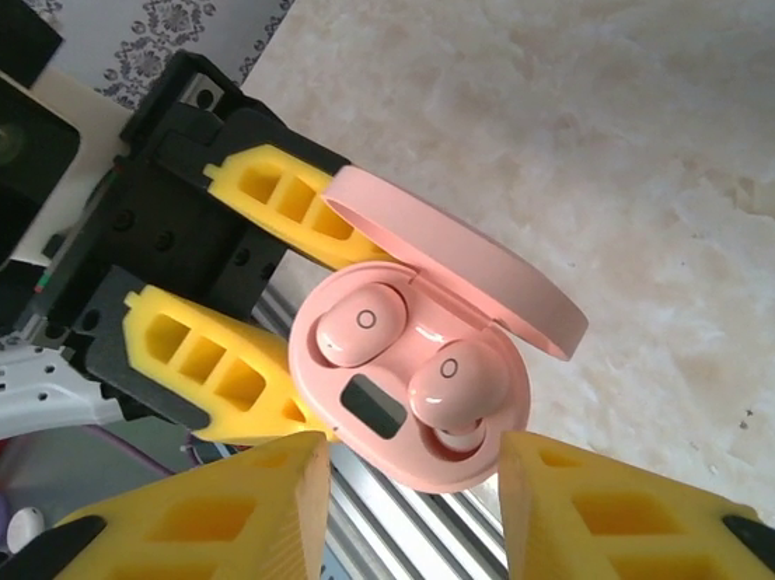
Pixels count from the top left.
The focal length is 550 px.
**Question:** In camera terms, the target is the pale pink oval case at 369,412: what left/right, up/down and forward/back move should the tiny pale-pink plastic earbud at 458,387 make to get there? Round it.
**Answer:** left by 2 cm, down by 1 cm, forward by 1 cm

**Question:** In the camera's frame, what displacement brings the tiny pale-pink plastic earbud at 458,387 to where the tiny pale pink plastic earbud at 369,320 is? Give left/right, up/down and forward/back. Round it.
**Answer:** left by 2 cm, up by 1 cm, forward by 1 cm

**Question:** Quick one: the tiny pale pink plastic earbud at 369,320 narrower than 4 cm? (yes/no)
**Answer:** yes

**Question:** For grasp planning: is the width of the tiny pale-pink plastic earbud at 458,387 less than 5 cm? (yes/no)
**Answer:** yes

